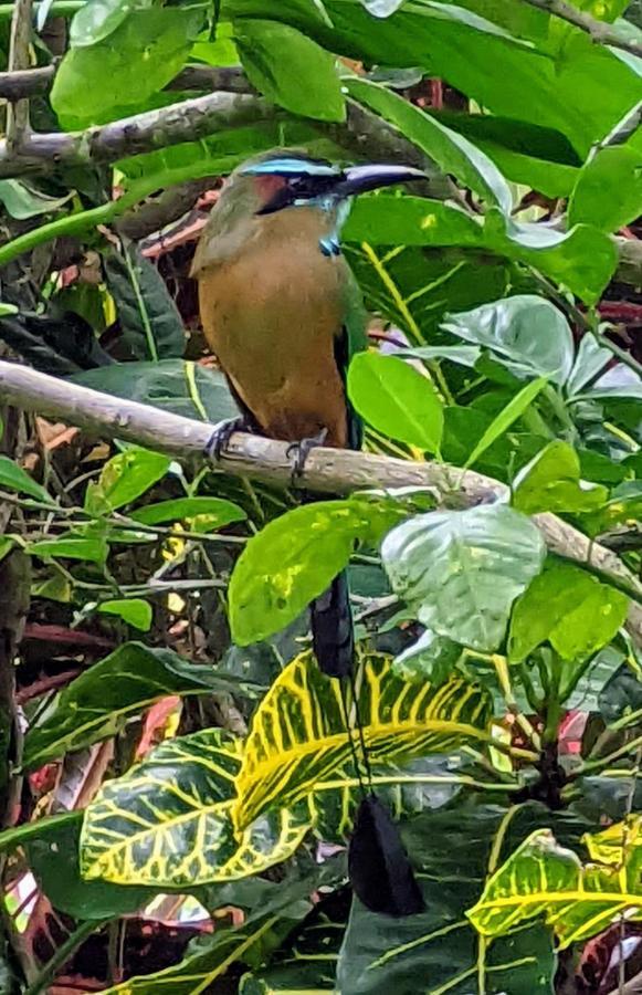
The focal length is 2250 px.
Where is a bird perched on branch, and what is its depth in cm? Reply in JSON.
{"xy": [297, 376], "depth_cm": 102.1}
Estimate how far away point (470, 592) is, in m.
0.537
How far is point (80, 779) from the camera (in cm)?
111.3
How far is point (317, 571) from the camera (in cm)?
58.7
